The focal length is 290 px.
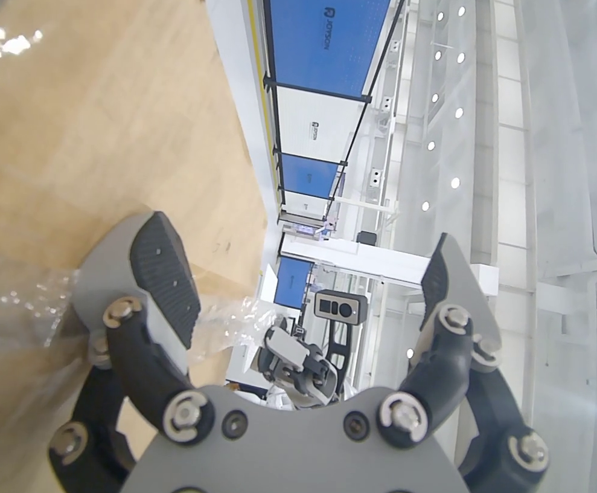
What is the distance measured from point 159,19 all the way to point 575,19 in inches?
246.02

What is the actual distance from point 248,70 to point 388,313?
593.3 cm

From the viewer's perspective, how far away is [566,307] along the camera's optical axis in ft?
12.565

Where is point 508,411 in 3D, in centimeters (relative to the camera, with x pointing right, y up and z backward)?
(5.1, -4.1, -7.1)

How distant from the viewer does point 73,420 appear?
7.1cm

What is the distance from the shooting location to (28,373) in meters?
0.071

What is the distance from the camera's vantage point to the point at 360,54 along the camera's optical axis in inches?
92.91

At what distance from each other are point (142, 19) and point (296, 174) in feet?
15.131

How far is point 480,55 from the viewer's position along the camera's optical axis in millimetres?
5268

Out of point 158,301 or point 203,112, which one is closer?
point 158,301

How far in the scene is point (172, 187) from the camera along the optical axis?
11.8 centimetres

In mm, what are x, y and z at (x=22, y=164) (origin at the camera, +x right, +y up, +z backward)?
(-58, 17, -56)

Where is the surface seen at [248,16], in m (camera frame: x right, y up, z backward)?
(-0.400, 1.827, -2.091)

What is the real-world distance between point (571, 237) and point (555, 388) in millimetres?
2093

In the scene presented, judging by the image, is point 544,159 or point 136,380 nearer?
point 136,380

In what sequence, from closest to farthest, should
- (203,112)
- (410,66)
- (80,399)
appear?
(80,399) → (203,112) → (410,66)

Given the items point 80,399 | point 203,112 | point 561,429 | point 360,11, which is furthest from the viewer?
point 561,429

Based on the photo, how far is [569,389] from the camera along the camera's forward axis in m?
3.650

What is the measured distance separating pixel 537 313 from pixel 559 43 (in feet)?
13.483

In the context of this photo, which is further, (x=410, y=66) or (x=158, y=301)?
(x=410, y=66)

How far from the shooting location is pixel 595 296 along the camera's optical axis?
11.310 feet

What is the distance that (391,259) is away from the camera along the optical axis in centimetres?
600.9

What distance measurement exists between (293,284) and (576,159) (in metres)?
5.259
